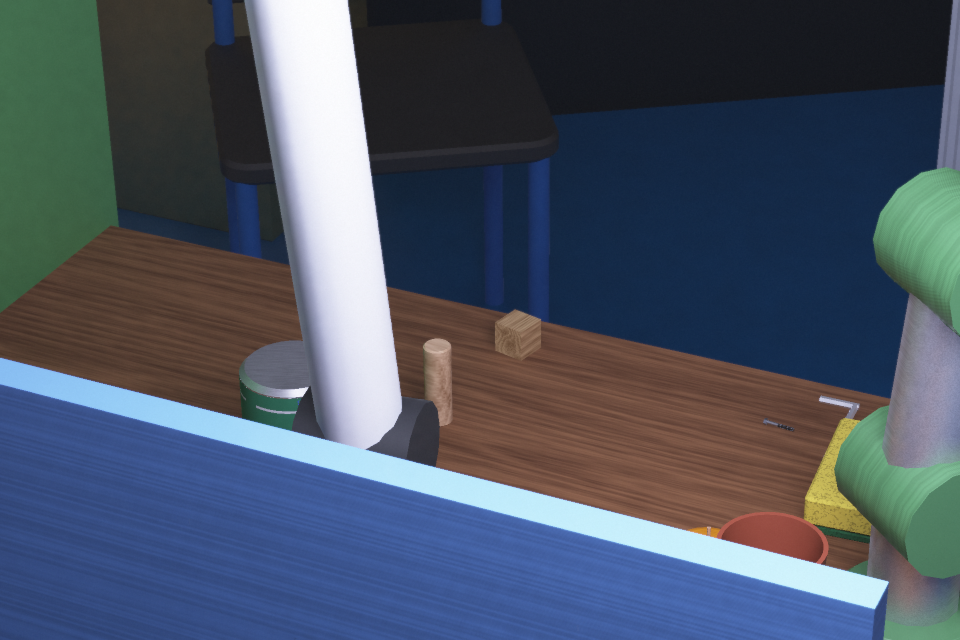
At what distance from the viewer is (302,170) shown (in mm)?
1239

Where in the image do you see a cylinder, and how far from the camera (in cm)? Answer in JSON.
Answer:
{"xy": [438, 377], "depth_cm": 175.7}

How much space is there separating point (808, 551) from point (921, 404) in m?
0.12

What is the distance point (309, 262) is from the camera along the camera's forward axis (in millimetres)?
1284

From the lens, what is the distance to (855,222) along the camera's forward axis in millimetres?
3800

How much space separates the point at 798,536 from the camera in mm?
1475

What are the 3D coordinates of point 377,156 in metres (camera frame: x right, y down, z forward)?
(-0.130, -0.208, 2.997)

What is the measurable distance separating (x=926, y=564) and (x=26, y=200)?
2.772 feet

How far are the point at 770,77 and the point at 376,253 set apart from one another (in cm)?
297.4

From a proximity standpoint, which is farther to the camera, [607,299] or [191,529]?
[607,299]

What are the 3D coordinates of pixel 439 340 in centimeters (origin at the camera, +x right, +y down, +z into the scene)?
(-3.0, 1.5, 176.0)

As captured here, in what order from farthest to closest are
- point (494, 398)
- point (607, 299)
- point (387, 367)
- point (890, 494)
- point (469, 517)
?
point (607, 299), point (494, 398), point (890, 494), point (387, 367), point (469, 517)

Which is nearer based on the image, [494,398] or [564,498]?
[564,498]

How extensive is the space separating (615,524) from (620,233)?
2.78 m

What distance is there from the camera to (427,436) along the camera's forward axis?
1.41 meters

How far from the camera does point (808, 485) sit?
1.71 metres

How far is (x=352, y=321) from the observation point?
1.31 metres

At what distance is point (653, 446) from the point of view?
175.4 centimetres
